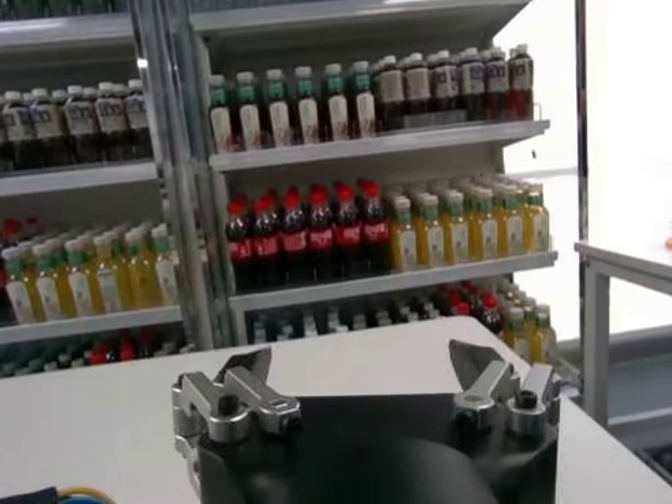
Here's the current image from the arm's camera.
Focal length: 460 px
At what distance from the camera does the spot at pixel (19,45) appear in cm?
109.4

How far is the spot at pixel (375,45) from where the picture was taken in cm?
138.9

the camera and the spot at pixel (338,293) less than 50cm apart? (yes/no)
No

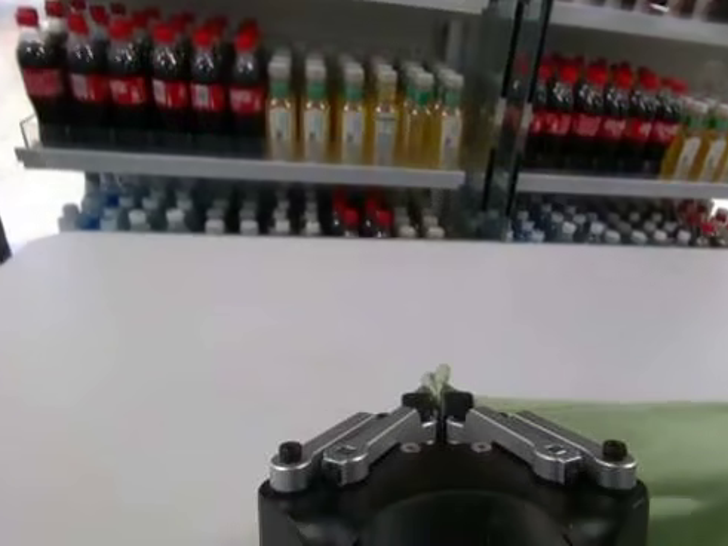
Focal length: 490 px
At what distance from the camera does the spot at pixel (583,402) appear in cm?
34.0

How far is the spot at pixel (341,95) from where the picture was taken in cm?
101.6

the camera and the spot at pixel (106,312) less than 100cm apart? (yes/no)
Yes

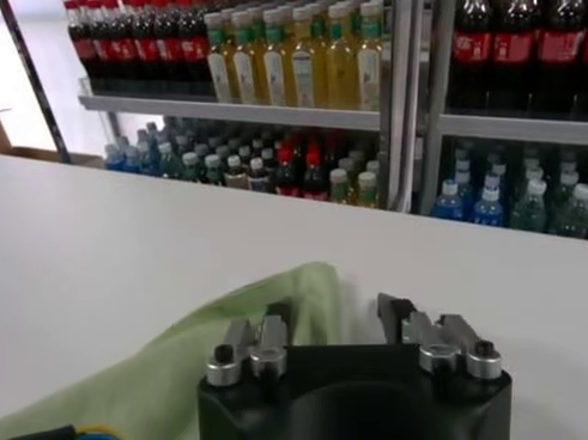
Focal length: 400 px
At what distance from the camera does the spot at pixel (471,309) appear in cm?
21.4

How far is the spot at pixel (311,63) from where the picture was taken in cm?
82.3

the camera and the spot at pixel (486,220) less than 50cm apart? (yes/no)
No

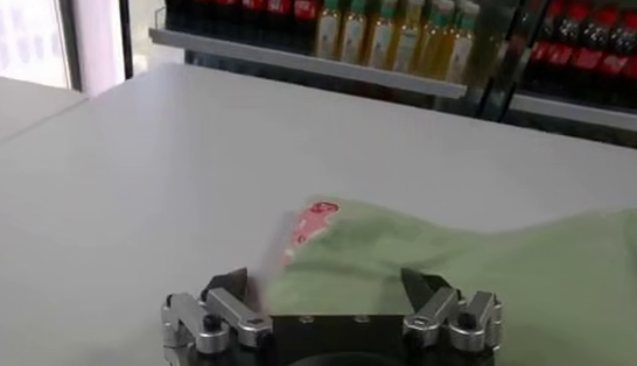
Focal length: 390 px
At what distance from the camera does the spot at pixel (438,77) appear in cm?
107.0

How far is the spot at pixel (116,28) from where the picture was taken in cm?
166.0

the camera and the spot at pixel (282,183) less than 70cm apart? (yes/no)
Yes

